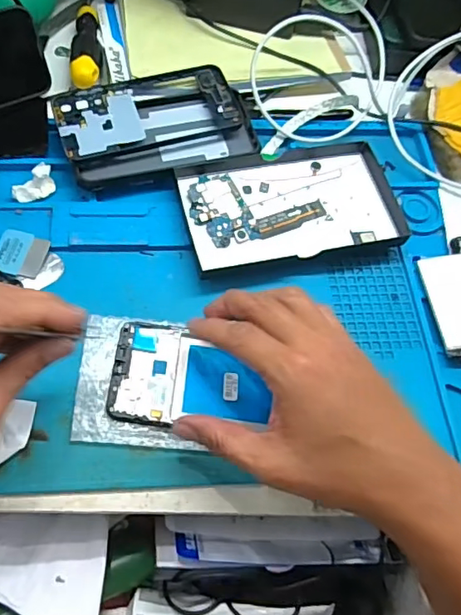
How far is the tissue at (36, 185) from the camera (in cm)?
45.0
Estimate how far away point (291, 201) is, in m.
0.44
